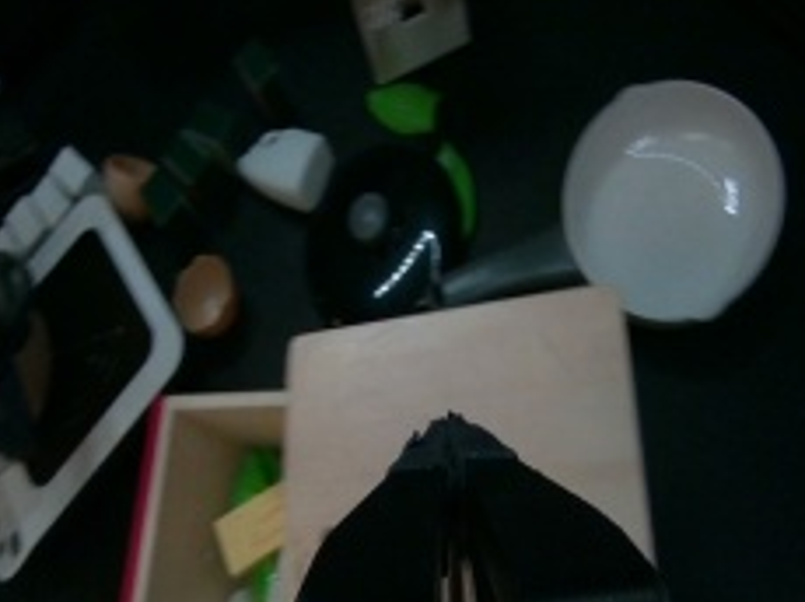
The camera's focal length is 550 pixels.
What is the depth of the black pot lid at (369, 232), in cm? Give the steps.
Real span ≈ 10.5 cm
Opposite edges: (313, 232), (460, 232)
Span in pixels = 460 − 313 = 147 px
Distance = focal length × real span / span in pixels = 550 × 10.5 / 147 = 39.3 cm
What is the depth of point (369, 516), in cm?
9.5
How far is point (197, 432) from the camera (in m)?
0.305
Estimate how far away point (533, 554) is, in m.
0.082
